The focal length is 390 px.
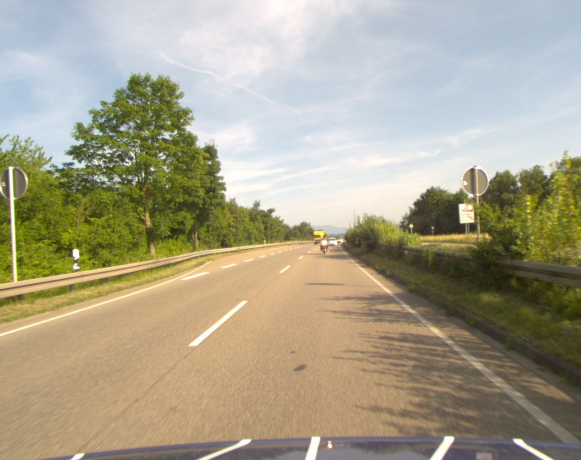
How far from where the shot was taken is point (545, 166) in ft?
230

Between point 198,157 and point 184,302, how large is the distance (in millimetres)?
13330

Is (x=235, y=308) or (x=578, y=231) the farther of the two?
(x=235, y=308)

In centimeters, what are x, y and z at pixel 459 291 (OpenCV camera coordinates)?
(396, 143, 884)

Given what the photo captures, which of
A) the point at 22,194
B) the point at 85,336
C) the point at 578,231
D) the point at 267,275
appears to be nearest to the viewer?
the point at 578,231

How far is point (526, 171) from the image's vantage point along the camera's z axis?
235ft

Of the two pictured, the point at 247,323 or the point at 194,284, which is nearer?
the point at 247,323

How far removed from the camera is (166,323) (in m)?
8.20

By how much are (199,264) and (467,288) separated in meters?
18.9

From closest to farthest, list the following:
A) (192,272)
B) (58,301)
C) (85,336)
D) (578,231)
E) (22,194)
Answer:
1. (578,231)
2. (85,336)
3. (22,194)
4. (58,301)
5. (192,272)

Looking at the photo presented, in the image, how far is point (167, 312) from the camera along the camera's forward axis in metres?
9.26

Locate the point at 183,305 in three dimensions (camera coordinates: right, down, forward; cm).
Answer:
(-270, 195, 1036)

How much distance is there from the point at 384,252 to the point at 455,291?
13296 mm

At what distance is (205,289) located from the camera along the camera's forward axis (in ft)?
45.1

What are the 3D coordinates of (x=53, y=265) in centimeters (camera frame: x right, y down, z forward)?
(-899, 136, 1570)

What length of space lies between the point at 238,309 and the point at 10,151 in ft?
104

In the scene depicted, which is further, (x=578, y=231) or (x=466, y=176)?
(x=466, y=176)

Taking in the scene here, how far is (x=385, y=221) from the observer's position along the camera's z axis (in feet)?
91.3

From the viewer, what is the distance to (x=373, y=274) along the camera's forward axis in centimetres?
1628

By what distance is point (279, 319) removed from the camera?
316 inches

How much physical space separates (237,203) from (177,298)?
42.6 meters

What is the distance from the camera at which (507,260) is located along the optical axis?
756cm

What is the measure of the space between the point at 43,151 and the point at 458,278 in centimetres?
3441
